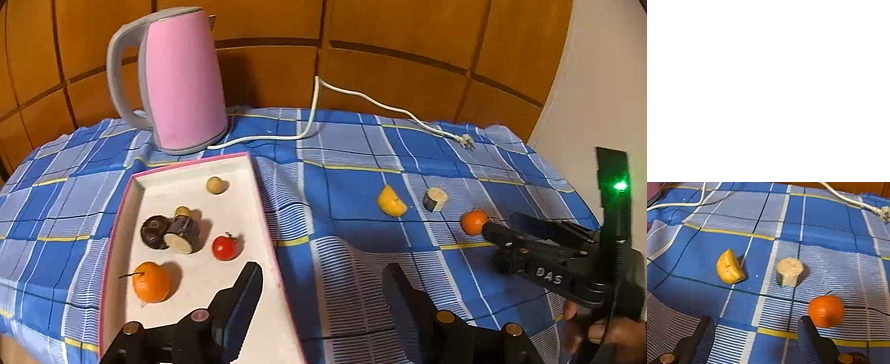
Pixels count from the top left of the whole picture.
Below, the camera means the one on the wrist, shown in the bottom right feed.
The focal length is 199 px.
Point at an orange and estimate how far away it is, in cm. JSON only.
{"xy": [825, 311], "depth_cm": 18.6}
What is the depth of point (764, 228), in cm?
32.7
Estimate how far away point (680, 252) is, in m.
0.290
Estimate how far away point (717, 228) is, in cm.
33.0
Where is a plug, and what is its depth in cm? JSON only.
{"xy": [886, 212], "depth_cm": 33.0}
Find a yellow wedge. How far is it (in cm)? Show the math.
Location: (729, 267)
Edge pixels: (721, 254), (736, 283)
Size in pixels = √((736 - 721)² + (283 - 254)²) = 33 px
True size ≈ 4.3 cm
Distance = focal length · true size / size in pixels = 199 · 4.3 / 33 = 25.9 cm
